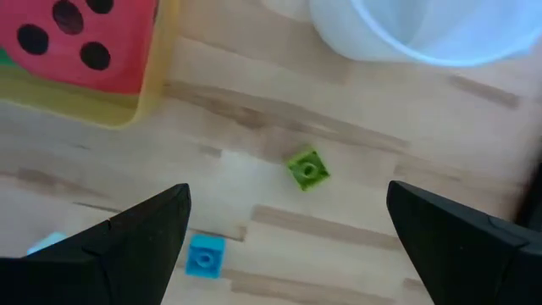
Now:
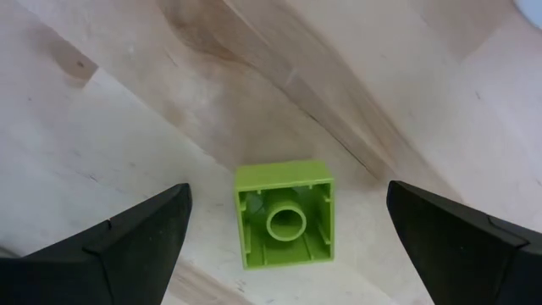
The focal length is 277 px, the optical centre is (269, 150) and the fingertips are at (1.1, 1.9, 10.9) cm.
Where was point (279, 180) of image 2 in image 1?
[304, 152]
